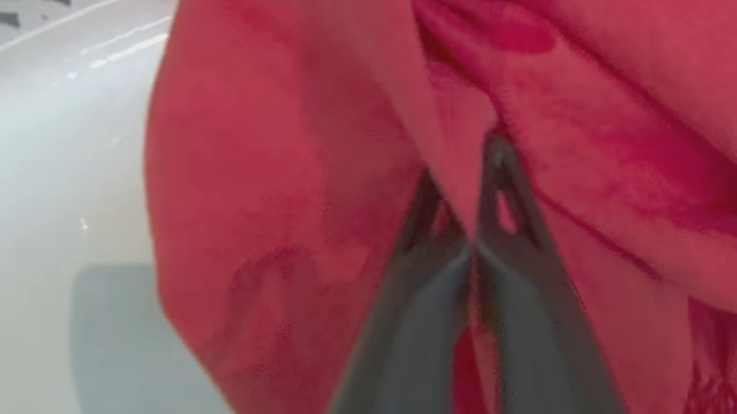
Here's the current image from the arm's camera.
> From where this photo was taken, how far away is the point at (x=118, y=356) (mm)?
The camera is 190 mm from the point at (x=118, y=356).
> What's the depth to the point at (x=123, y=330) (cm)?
Depth: 18.8 cm.
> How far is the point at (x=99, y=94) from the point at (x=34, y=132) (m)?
Best guess: 0.020 m.
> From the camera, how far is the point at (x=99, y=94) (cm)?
It's 16.9 cm away.
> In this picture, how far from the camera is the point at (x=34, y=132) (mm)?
It's 173 mm away.
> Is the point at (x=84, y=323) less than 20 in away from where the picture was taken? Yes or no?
yes
